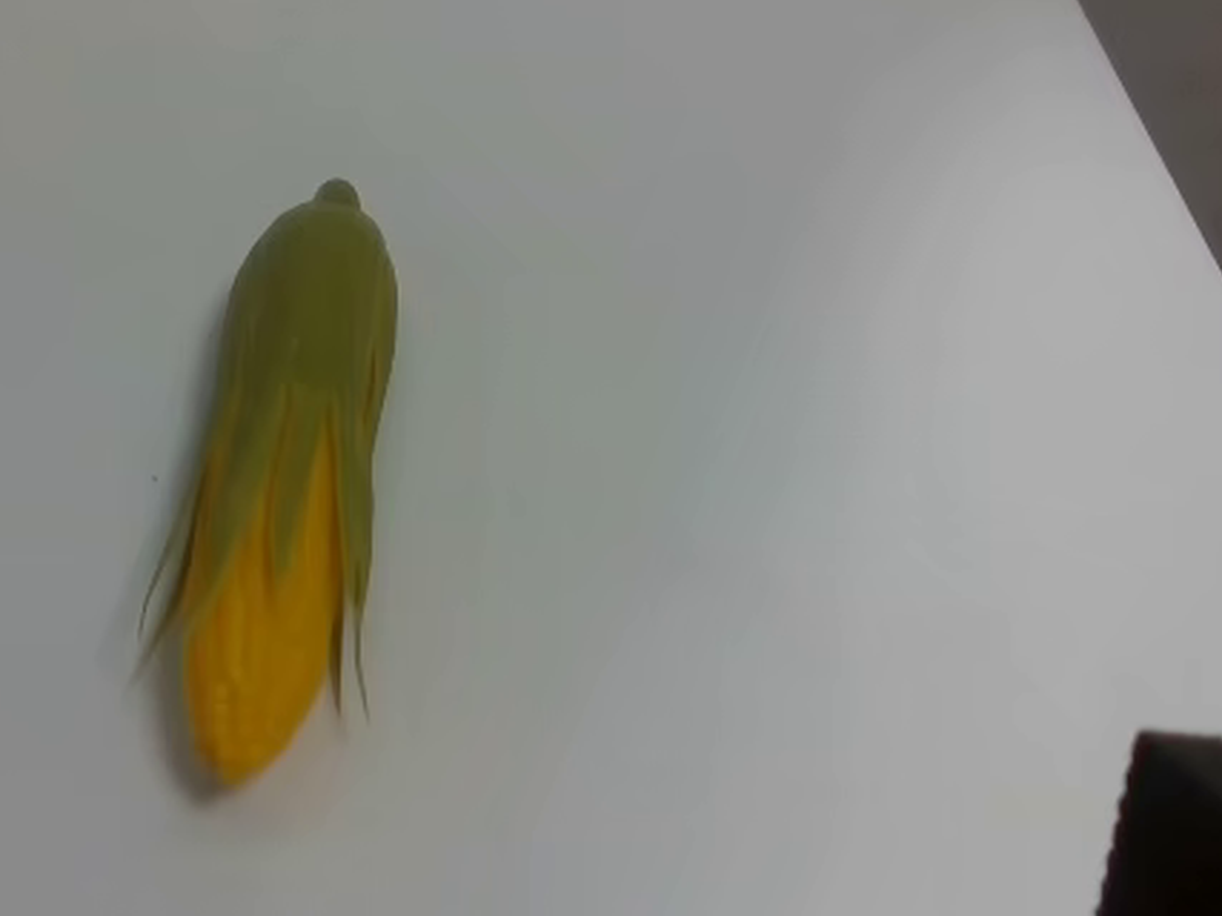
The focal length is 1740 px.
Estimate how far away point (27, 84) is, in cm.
61.6
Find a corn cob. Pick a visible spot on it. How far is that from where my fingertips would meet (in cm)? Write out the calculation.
Where the fingertips would meet: pixel (482, 865), depth ≈ 12.0 cm
Corn cob: pixel (287, 488), depth ≈ 44.5 cm
Ahead = object depth - fingertip depth = 44.5 - 12.0 = 32.5 cm
Right of the fingertips ≈ -4.3 cm
Down from the fingertips ≈ -1.5 cm
Total distance = sqrt(ahead^2 + right^2 + down^2) = sqrt(32.5^2 + (-4.3)^2 + (-1.5)^2) = 32.8 cm
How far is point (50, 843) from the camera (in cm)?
42.8
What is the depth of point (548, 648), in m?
0.461
